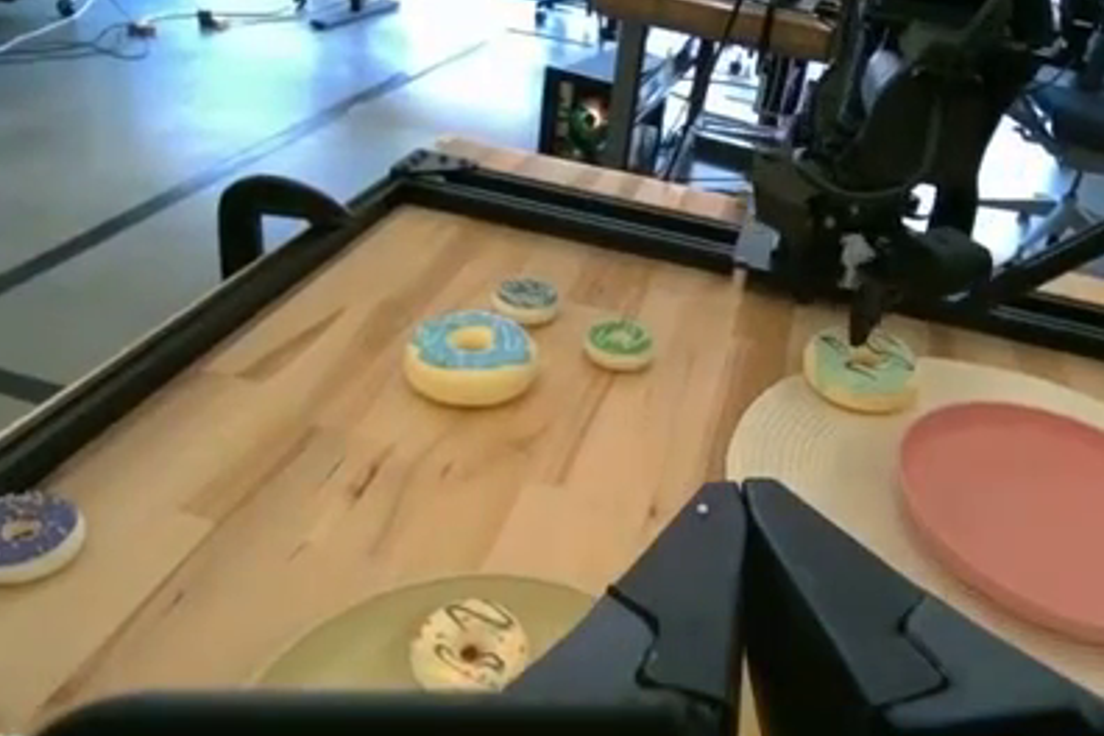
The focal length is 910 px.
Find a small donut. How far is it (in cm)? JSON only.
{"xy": [469, 650], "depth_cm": 37.8}
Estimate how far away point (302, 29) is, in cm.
434.7
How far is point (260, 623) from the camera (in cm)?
39.9
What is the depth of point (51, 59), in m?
3.461
